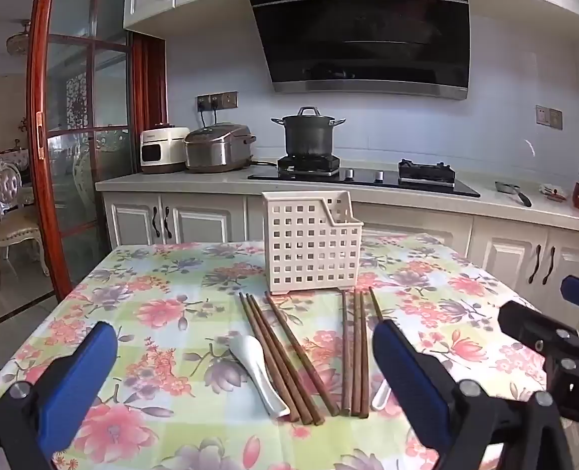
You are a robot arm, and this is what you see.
Depth reading at pixel column 60, row 353?
approx. 29.2 centimetres

Compute the norm of the vector from pixel column 241, row 375 to pixel column 490, row 192.
approx. 105.8 centimetres

So how far away from us is pixel column 303, row 25 in this picture?
approx. 108.4 centimetres

For this image, determine the depth of pixel column 202, row 34.
approx. 146.0 centimetres

